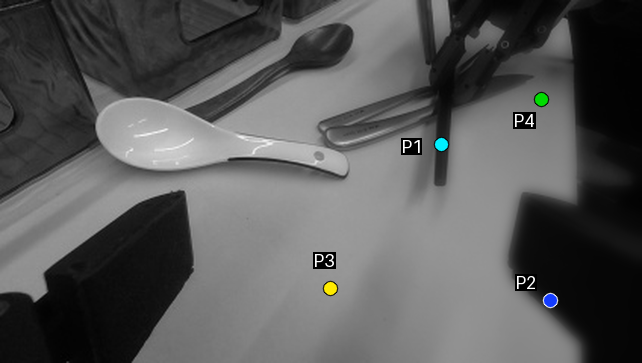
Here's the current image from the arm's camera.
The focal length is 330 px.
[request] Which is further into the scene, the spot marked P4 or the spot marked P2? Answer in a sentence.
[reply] Measured from the camera, the farther of the spot marked P4 and the spot marked P2 is the spot marked P4.
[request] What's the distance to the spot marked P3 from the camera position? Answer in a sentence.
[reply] The spot marked P3 appears at a camera distance of 0.152 m.
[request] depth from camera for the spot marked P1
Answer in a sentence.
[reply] Judging by eye, the spot marked P1 is 0.214 m from the camera.
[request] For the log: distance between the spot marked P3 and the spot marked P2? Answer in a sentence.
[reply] The spot marked P3 and the spot marked P2 are 0.093 m apart.
